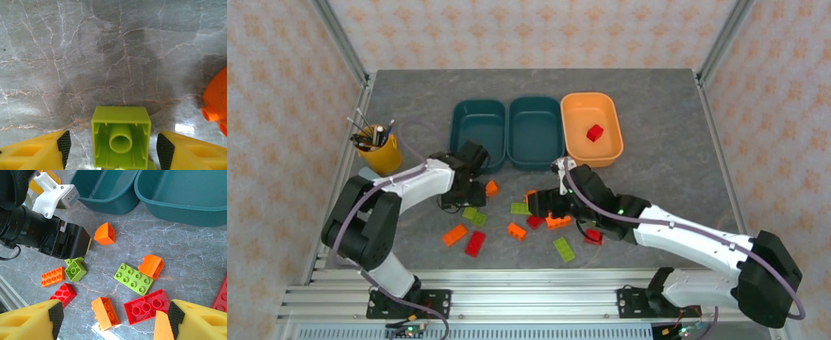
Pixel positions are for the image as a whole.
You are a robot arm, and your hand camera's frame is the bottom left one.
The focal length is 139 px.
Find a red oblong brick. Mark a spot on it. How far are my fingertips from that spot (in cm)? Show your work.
Where the fingertips would meet: pixel (115, 305), depth ≈ 9.3 cm
Red oblong brick: pixel (147, 306), depth ≈ 20.2 cm
Forward = object depth - fingertip depth = 20.2 - 9.3 = 10.9 cm
Right of the fingertips ≈ 4.7 cm
Down from the fingertips ≈ 4.1 cm
Total distance = √(forward² + right² + down²) = √(10.9² + 4.7² + 4.1²) = 12.6 cm
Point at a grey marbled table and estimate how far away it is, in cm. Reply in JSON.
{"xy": [198, 258], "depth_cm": 20.8}
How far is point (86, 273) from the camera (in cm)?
29.1
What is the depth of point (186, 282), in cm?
20.5
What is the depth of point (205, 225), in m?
0.203
